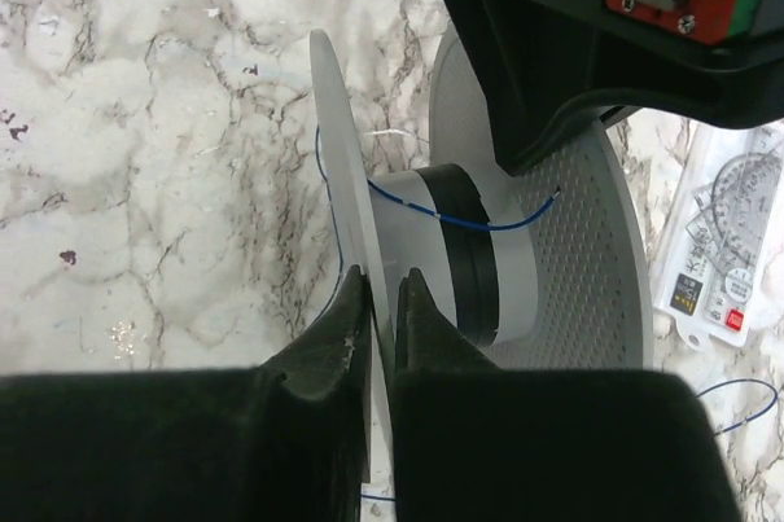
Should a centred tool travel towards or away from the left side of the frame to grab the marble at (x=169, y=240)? Towards.
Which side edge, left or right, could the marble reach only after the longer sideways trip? Right.
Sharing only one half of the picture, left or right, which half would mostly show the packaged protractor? Right.
